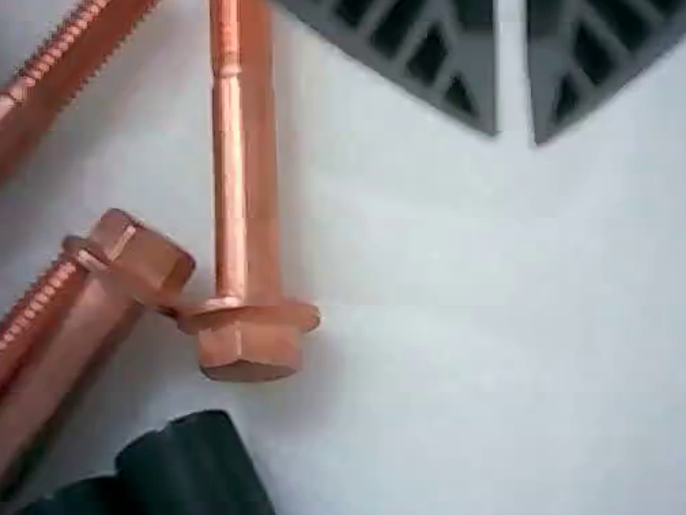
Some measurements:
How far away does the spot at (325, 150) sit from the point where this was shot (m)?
0.208 m

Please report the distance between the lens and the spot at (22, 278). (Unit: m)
0.200 m

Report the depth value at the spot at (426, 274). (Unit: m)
0.216 m

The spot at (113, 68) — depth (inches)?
7.8 in

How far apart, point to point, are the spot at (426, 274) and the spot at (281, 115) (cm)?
7.4 cm

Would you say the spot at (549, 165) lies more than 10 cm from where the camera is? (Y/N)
Y

